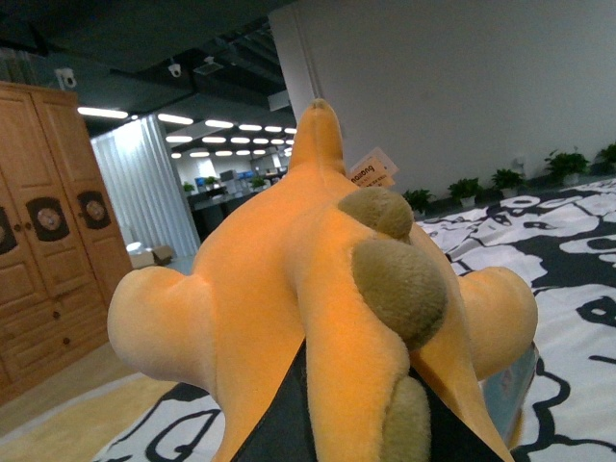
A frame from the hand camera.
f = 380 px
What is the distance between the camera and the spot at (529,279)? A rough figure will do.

About 68 centimeters from the camera.

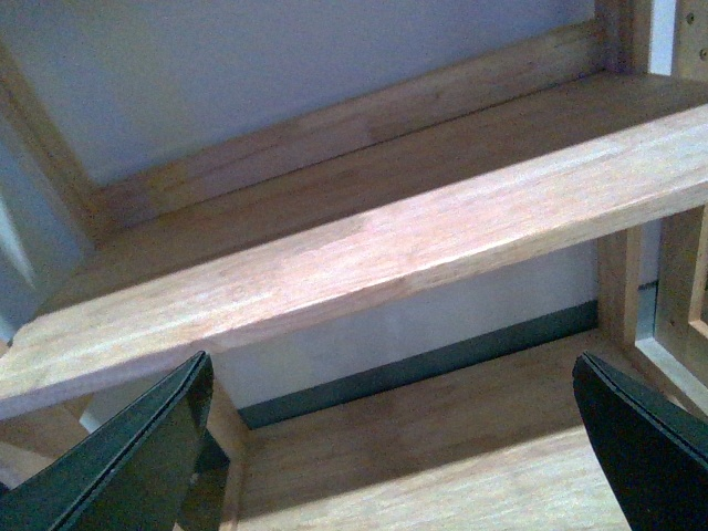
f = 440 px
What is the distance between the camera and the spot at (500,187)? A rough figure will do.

About 34 centimeters from the camera.

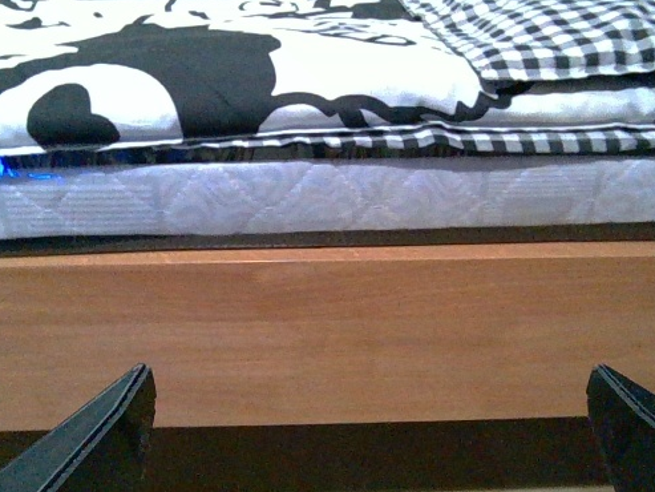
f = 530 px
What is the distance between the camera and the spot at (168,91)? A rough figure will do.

About 34 centimeters from the camera.

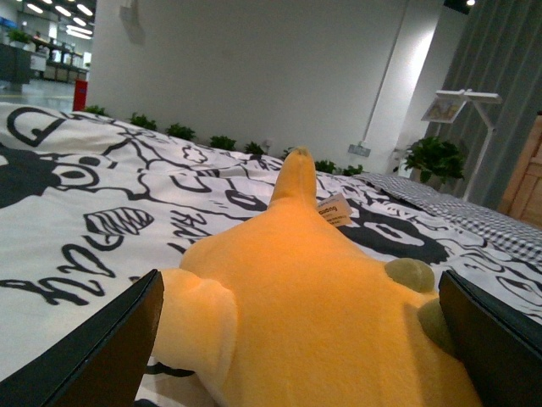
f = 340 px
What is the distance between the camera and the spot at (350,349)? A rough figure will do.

About 11 centimeters from the camera.

